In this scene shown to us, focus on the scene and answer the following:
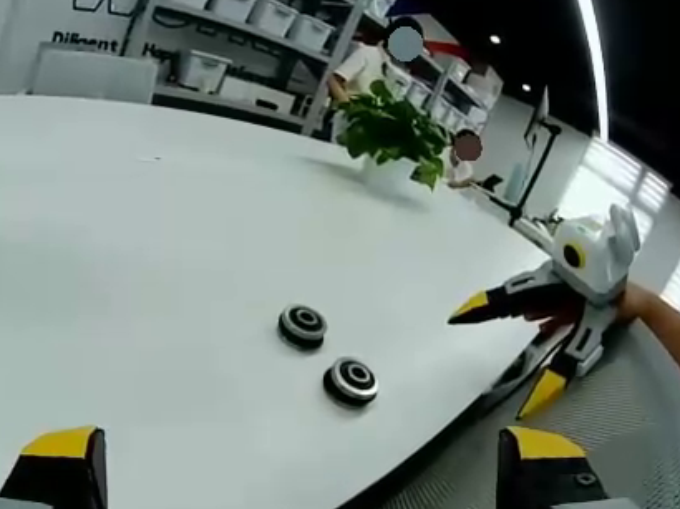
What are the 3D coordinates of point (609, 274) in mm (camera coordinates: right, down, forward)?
(231, 13, 234)

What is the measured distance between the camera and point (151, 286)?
0.914 feet

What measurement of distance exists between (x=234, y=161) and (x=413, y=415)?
62.5 centimetres

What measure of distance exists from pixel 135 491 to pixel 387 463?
172 mm

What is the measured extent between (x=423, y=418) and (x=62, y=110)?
3.233 ft

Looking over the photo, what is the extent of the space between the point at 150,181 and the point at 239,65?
2624 mm

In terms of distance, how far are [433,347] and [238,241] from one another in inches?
10.51

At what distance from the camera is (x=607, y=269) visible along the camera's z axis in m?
0.234

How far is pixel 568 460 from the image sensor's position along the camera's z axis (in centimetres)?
7.5

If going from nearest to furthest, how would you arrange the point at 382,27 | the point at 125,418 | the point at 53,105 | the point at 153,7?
the point at 125,418 < the point at 53,105 < the point at 153,7 < the point at 382,27

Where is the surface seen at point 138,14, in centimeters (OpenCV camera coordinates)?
(-135.1, -171.6, 171.2)

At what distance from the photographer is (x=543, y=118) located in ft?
6.092

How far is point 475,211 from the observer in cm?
167.4

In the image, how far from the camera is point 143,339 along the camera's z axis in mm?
225

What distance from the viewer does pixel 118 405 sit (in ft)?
0.556

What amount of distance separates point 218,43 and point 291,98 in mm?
775

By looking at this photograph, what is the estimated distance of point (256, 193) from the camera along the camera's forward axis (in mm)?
590

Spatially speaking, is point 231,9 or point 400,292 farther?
point 231,9

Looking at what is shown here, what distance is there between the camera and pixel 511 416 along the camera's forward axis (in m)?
0.281

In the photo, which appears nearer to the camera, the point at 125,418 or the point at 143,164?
the point at 125,418

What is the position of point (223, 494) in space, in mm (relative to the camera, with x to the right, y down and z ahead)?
(-63, 134, 154)

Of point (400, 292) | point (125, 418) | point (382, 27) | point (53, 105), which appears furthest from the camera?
point (382, 27)

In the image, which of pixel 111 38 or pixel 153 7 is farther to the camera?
pixel 111 38
